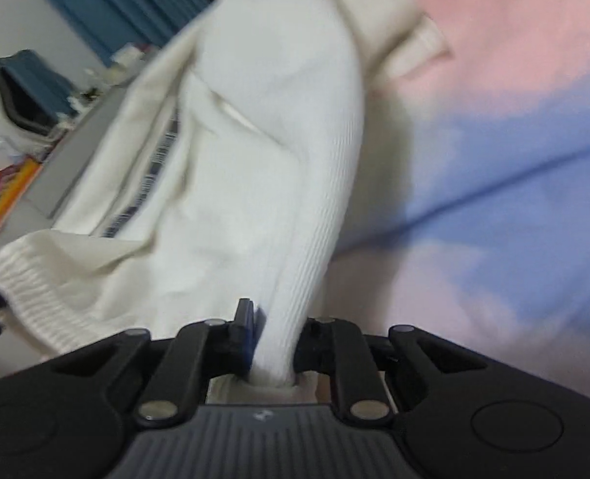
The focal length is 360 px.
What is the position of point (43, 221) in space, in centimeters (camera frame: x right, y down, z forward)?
(-86.3, -5.3, 103.6)

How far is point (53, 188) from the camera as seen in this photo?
1.09m

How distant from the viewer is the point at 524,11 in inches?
9.78

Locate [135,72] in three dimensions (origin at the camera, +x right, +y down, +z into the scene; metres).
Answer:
(-0.769, -0.818, 1.521)

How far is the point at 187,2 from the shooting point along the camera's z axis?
5.025 ft

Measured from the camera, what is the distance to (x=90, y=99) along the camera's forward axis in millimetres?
1580

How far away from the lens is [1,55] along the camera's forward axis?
1227 mm

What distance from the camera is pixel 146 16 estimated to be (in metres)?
1.60

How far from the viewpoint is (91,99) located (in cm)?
158.1

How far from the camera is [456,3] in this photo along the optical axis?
0.34 meters

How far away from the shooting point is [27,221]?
3.268 ft
